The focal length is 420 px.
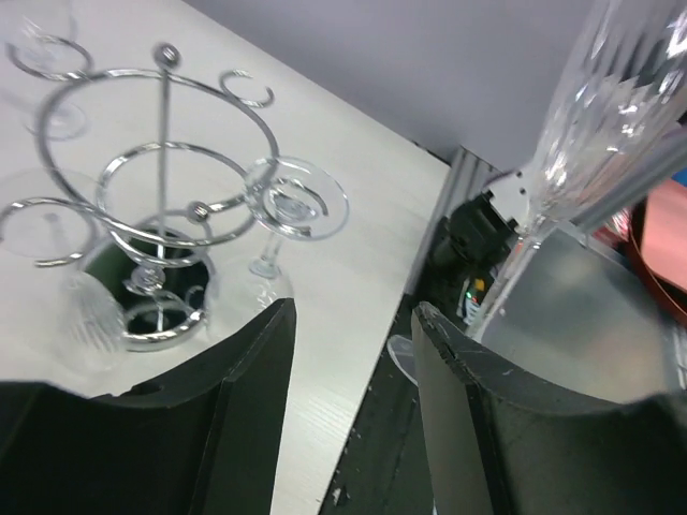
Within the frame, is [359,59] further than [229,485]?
Yes

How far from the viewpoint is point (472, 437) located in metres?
0.073

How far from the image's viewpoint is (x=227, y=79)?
2.249 feet

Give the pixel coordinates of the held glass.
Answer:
[602,118]

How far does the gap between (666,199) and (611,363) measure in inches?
18.32

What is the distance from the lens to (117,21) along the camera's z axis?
2.174 ft

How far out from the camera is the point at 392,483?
1.464ft

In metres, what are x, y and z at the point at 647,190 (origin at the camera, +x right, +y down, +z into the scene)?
(0.517, -0.117, 0.718)

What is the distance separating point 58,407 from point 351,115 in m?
0.776

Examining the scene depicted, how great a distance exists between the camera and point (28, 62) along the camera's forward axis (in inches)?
22.01

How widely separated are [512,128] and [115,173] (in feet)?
2.172

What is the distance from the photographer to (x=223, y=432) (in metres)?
0.073

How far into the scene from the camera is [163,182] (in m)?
0.311

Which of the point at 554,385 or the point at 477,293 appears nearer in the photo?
the point at 554,385

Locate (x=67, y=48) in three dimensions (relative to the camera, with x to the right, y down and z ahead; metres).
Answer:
(-0.405, -0.301, 0.596)

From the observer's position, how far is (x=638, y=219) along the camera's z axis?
33.79 inches

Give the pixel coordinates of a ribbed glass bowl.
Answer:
(86, 311)

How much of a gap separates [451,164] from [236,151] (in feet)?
1.363

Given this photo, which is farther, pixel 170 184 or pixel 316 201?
pixel 170 184
